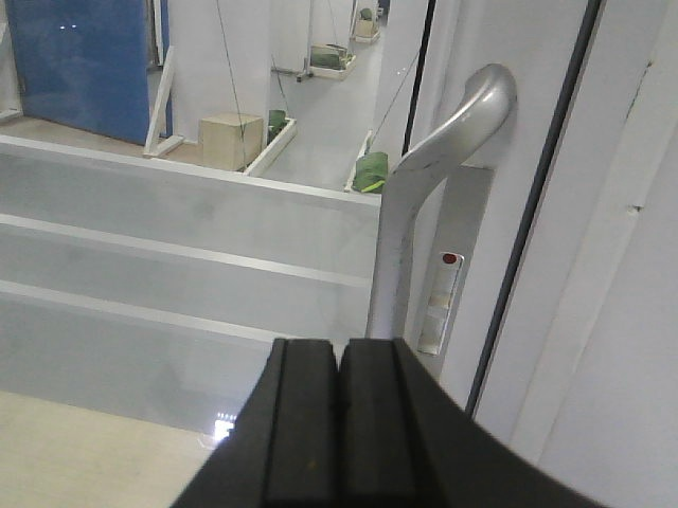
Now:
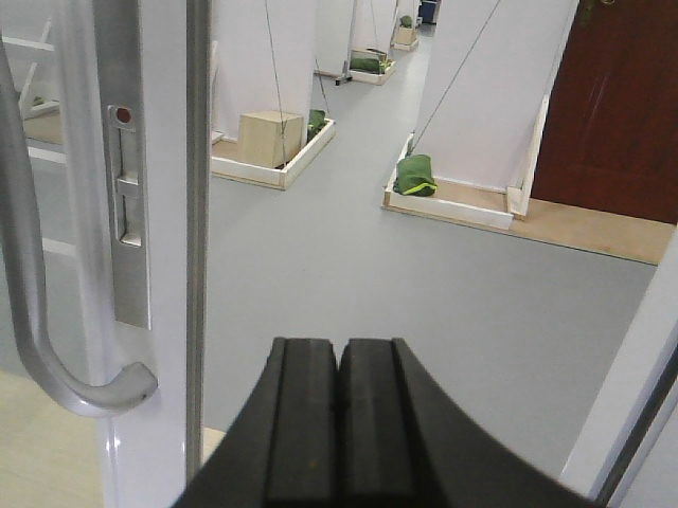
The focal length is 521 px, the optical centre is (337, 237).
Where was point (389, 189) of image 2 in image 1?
[348, 188]
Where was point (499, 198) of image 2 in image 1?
hidden
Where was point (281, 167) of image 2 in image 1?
[242, 170]
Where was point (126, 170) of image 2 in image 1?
moved
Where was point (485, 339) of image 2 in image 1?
hidden
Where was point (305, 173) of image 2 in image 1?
[266, 173]
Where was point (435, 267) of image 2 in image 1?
hidden
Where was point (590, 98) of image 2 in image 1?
hidden
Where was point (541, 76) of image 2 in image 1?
hidden
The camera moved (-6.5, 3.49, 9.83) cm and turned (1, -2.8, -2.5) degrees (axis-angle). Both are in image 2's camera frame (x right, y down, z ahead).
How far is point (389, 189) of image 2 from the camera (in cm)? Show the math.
Match in image 1: (348, 188)
Lens distortion: small
Without the rotation = (348, 188) rotated by (-1, 2.8, 2.5) degrees = (375, 198)
Shift in x = 375 − 389 = -14 px
Pixels from centre = 375 − 337 = 38 px
Depth = (focal length × move right − pixels from centre × move ahead) ÷ shift = (521 × (-6.5) − 38 × 9.83) ÷ (-14) = (-3386.5 − 373.54) ÷ (-14) = -3760.04 ÷ (-14) = 268.6 cm
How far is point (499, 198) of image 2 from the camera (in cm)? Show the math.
Match in image 1: hidden, so can't triangulate
Estimated depth ≈ 293.1 cm
